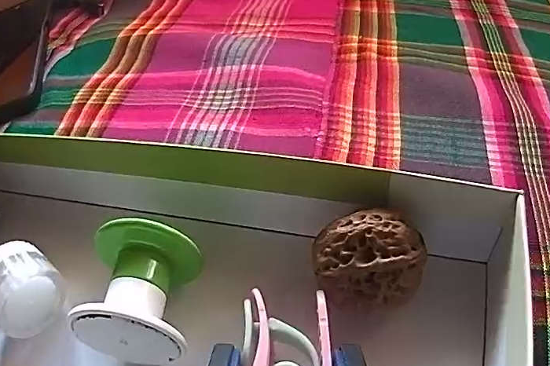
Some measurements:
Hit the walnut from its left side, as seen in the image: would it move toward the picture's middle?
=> no
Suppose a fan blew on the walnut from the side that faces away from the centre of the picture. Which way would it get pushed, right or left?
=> left
